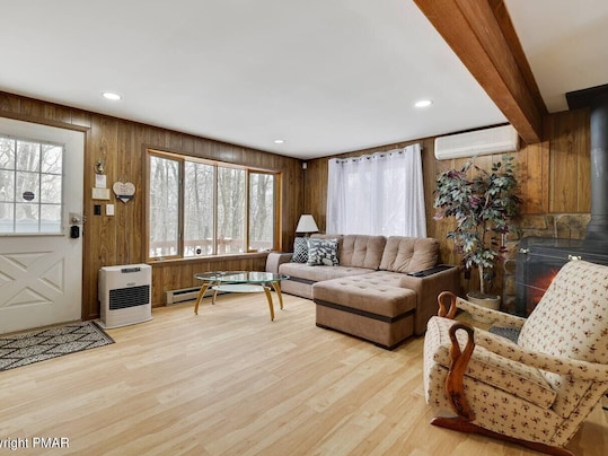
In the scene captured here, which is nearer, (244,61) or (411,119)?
(244,61)

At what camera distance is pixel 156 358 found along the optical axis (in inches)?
93.9

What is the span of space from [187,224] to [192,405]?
2.79 m

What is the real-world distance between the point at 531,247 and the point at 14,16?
432 cm

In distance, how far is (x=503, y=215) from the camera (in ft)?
11.1

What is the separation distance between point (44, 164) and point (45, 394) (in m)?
2.23

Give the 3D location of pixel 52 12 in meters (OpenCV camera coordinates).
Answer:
(-1.42, -1.22, 1.61)

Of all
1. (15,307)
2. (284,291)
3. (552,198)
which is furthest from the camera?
(284,291)

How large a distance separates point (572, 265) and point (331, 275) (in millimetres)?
2515

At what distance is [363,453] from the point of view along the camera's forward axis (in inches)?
59.3

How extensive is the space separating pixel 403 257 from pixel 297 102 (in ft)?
8.01

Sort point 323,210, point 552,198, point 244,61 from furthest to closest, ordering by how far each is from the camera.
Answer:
point 323,210, point 552,198, point 244,61

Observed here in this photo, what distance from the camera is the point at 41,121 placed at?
2.85 m

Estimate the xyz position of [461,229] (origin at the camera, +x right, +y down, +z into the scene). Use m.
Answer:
(1.83, 0.01, 3.62)

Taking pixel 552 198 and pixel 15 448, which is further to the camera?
pixel 552 198

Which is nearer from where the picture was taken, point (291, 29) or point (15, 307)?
point (291, 29)

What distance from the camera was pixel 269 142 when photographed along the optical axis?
4.46 metres

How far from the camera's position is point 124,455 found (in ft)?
4.62

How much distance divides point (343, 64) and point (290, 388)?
2308mm

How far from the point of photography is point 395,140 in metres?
4.39

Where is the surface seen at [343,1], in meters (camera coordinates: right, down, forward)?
(0.20, -1.18, 1.57)

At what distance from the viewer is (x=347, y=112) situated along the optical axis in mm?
3204

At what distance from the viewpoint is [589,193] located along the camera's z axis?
3125 mm
